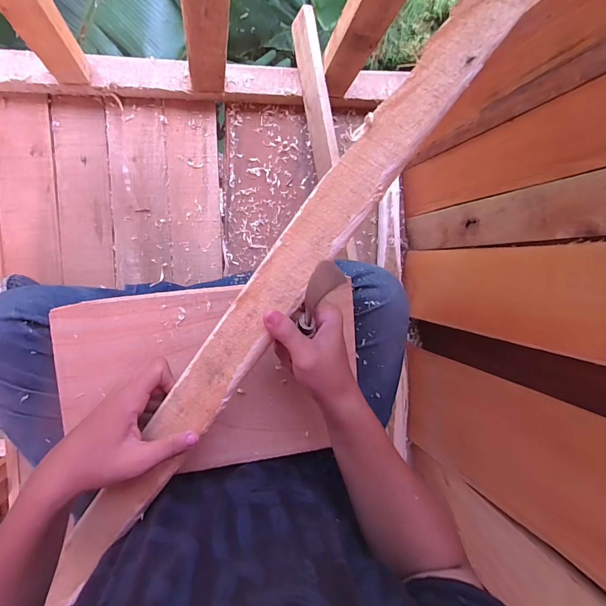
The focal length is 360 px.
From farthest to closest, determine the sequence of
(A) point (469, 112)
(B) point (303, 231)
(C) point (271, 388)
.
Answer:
(A) point (469, 112) > (C) point (271, 388) > (B) point (303, 231)

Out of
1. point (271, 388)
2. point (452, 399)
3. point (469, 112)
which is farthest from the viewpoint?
point (452, 399)

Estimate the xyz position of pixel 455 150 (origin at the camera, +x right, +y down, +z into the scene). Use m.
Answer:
(0.213, -0.220, 0.519)

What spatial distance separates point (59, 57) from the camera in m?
0.410

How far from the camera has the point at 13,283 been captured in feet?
1.481

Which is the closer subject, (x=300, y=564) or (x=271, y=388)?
(x=300, y=564)

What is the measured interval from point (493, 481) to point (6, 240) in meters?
0.797

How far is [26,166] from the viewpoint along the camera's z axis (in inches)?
19.77

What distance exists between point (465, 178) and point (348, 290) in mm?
253

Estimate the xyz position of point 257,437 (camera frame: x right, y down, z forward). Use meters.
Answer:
(-0.057, 0.154, 0.425)

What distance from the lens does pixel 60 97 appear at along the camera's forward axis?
502 mm

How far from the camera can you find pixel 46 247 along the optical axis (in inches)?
20.83

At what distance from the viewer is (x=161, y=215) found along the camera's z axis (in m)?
0.568

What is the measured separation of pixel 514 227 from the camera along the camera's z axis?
44.6 cm

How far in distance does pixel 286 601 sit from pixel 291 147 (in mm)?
594

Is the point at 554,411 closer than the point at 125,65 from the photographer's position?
Yes

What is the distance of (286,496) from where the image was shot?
408 millimetres

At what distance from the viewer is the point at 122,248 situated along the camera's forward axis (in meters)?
0.558

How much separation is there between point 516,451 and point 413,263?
1.023 feet

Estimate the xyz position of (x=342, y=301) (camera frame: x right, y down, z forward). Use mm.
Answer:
(42, -4, 419)

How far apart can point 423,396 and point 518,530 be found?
0.660ft

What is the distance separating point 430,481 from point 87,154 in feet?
2.642
